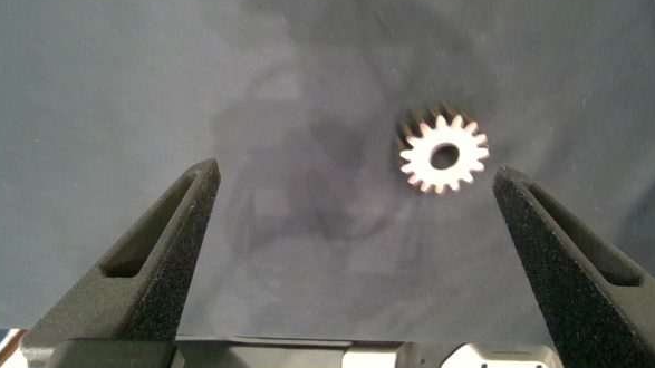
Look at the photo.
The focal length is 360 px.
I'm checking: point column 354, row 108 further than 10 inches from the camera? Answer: Nope
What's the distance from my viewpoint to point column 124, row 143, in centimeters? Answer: Its depth is about 19.9 centimeters.
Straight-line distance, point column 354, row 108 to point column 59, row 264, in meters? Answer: About 0.225 meters.
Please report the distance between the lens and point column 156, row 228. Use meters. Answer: About 0.091 meters.
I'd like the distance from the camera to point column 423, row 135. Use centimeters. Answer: 17.4 centimeters from the camera.
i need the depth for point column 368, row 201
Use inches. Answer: 8.7 inches.
